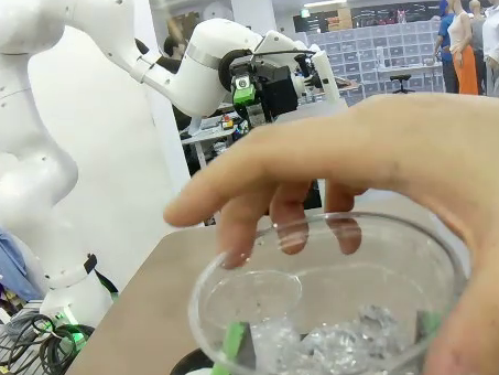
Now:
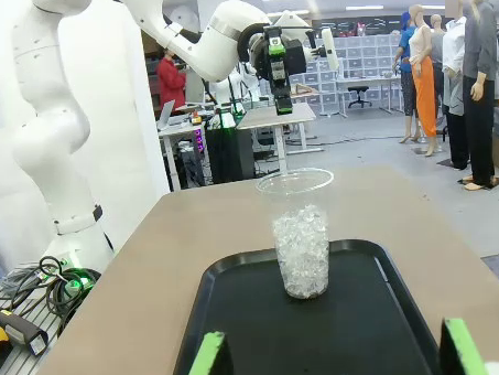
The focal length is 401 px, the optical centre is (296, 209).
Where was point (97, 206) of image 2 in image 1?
[90, 256]
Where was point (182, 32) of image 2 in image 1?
[159, 62]
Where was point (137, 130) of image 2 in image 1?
[157, 145]
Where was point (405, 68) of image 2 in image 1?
[446, 58]
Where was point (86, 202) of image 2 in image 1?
[75, 254]
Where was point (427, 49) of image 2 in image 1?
[467, 37]
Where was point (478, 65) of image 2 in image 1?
out of view
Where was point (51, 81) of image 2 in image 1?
[23, 129]
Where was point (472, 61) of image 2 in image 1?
out of view
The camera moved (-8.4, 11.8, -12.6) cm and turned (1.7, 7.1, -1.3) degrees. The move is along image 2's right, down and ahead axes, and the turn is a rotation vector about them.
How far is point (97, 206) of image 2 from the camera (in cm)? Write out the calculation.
In image 1: (90, 256)
Lens distortion: too large to triangulate
Estimated depth: about 85.8 cm
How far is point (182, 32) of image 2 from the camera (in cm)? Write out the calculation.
In image 1: (159, 62)
Lens distortion: too large to triangulate
Estimated depth: about 76.1 cm
